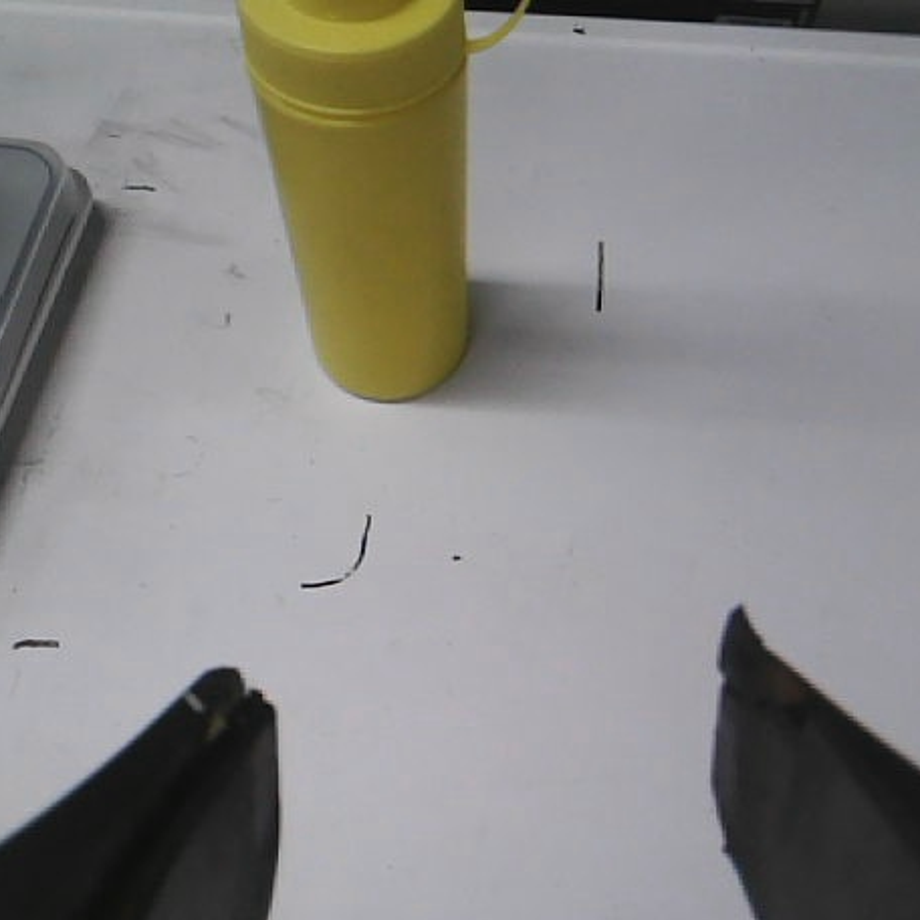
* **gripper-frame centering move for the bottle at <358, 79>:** Left 3.3 centimetres / up 7.3 centimetres.
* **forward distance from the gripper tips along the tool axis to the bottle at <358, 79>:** 17.7 centimetres.
